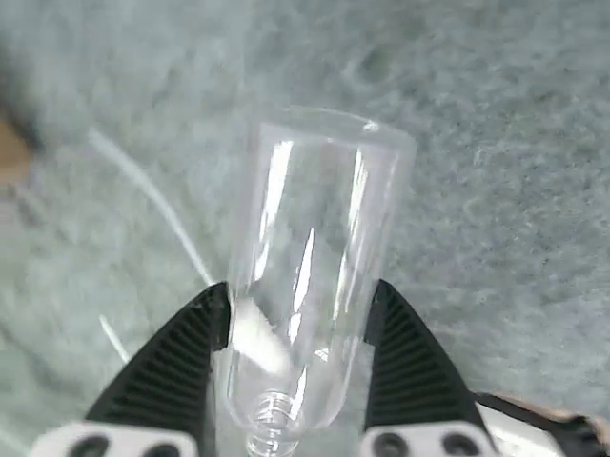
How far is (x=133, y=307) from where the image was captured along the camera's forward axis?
0.765ft

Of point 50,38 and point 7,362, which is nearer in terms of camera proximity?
point 50,38

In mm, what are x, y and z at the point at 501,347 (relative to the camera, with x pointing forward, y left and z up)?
(226, -99, -62)

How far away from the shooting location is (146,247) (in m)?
0.223

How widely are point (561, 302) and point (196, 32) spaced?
219mm

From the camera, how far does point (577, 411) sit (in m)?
0.235

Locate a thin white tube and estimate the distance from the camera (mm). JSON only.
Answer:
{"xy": [160, 199], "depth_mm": 216}

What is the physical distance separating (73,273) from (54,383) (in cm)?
7.2

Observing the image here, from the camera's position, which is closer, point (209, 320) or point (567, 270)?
point (209, 320)

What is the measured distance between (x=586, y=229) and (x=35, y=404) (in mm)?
318

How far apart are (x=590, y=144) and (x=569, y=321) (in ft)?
0.293

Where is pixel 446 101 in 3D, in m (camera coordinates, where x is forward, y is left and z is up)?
(0.196, -0.060, 0.058)

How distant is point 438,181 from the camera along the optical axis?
20.6 centimetres

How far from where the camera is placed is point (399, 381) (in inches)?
3.71

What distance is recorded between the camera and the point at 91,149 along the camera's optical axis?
0.696ft

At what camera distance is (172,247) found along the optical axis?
222mm

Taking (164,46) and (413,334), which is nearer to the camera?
(413,334)

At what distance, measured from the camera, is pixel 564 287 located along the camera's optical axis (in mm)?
216
